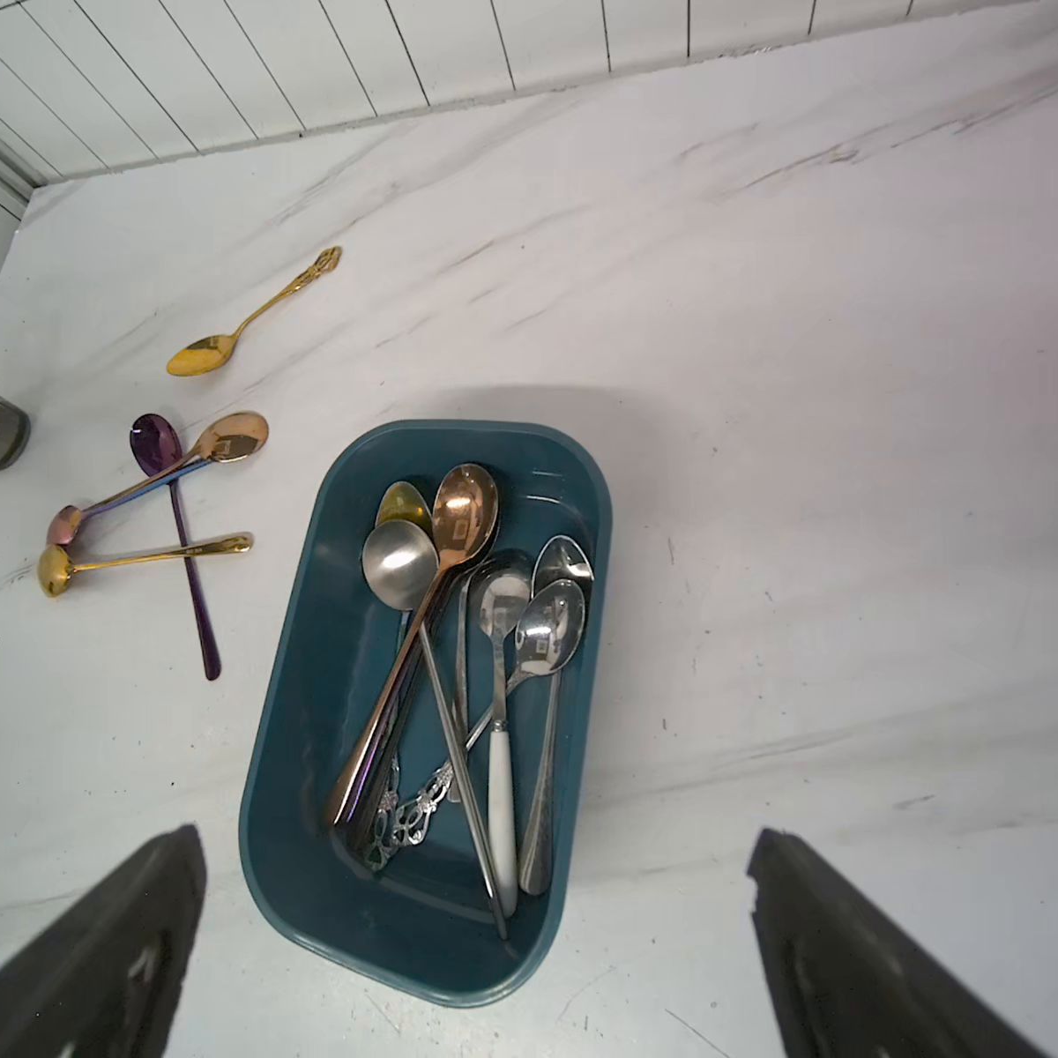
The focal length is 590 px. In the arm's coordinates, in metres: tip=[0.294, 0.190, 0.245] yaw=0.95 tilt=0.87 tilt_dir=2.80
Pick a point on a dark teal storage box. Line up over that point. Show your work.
Dark teal storage box: pixel (309, 643)
Going straight down, the gripper lands at: (617, 804)
Gap right in the image ≈ -0.157 m
Gap up in the image ≈ 0.076 m
Image right, in the arm's axes = (cos(yaw), sin(yaw)) = (cos(0.95), sin(0.95)) = (0.582, 0.813)
Image up, in the arm's axes = (-sin(yaw), cos(yaw)) = (-0.813, 0.582)
Move = gap right × image right + gap up × image up = -0.157 × (0.582, 0.813) + 0.076 × (-0.813, 0.582) = (-0.153, -0.083) m
New position = tip + move = (0.294, 0.190) + (-0.153, -0.083) = (0.141, 0.107) m
Distance to move = √((-0.153)² + (-0.083)²) = 0.174 m
Lined up already (within 0.02 m)? 0.174 ≥ 0.02, so no
